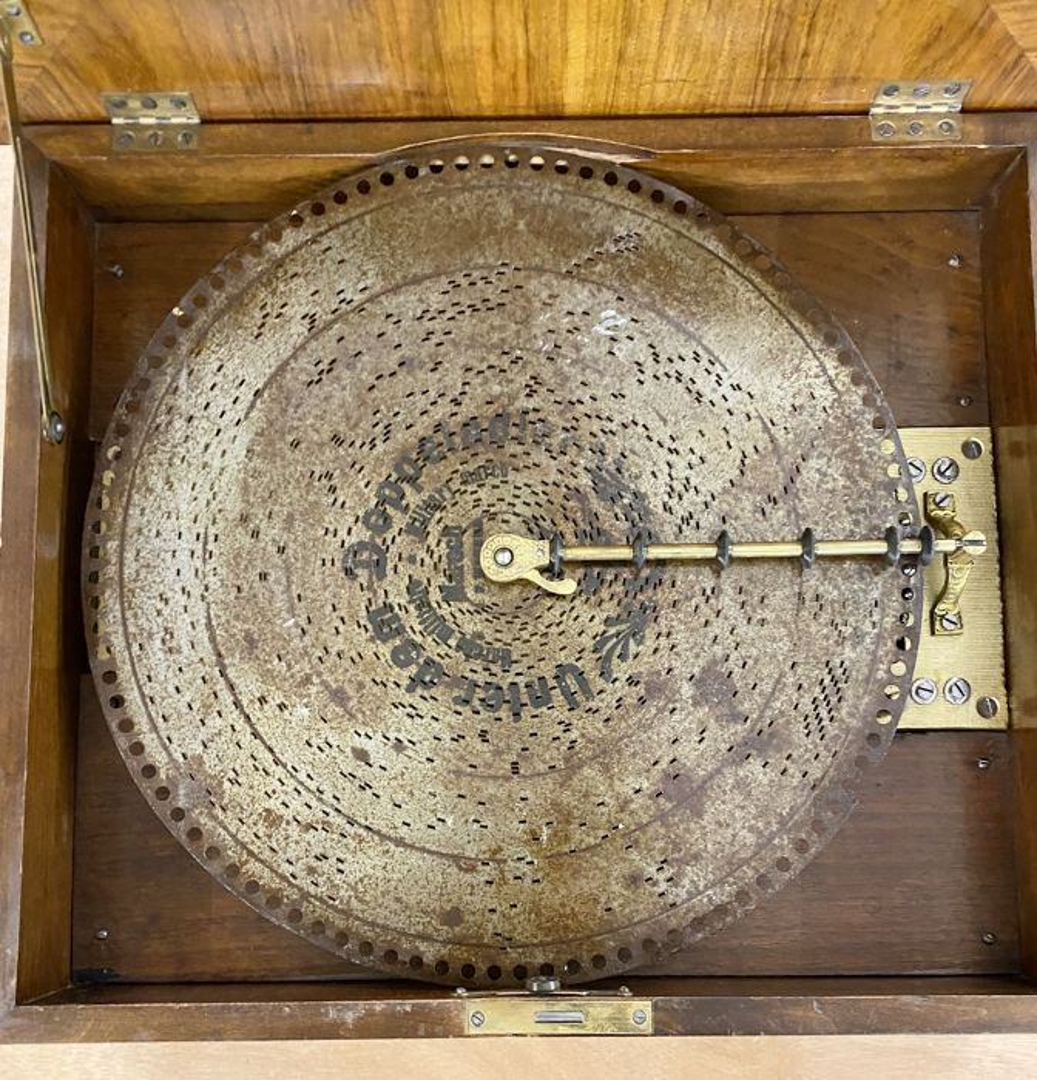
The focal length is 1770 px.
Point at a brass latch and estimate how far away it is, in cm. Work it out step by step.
Location: (556, 1011)
Endpoints: (465, 1009), (650, 1012)
Apparent size = √((650 - 465)² + (1012 - 1009)²) = 185 px
Physical size ≈ 8.3 cm
Depth = focal length × physical size / apparent size = 1770 × 8.3 / 185 = 79.4 cm
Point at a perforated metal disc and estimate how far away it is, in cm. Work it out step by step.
Location: (443, 670)
Endpoints: (431, 151), (554, 966)
Apparent size = √((554 - 431)² + (966 - 151)²) = 824 px
Physical size ≈ 39.8 cm
Depth = focal length × physical size / apparent size = 1770 × 39.8 / 824 = 85.5 cm
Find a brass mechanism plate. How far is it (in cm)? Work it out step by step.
Location: (980, 647)
Endpoints: (959, 428), (962, 727)
Apparent size = √((962 - 959)² + (727 - 428)²) = 299 px
Physical size ≈ 14.8 cm
Depth = focal length × physical size / apparent size = 1770 × 14.8 / 299 = 87.6 cm
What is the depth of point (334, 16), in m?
0.792
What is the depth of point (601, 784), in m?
0.842
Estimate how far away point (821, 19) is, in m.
0.798
